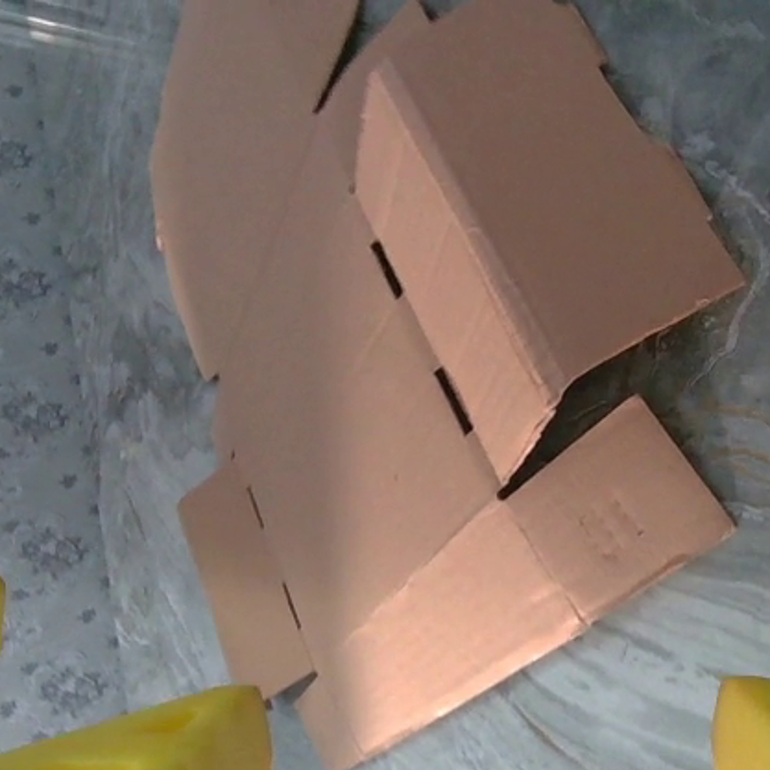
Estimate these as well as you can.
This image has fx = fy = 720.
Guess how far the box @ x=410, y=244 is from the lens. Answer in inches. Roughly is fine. 7 in.
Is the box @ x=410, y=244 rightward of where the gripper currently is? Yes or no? No.
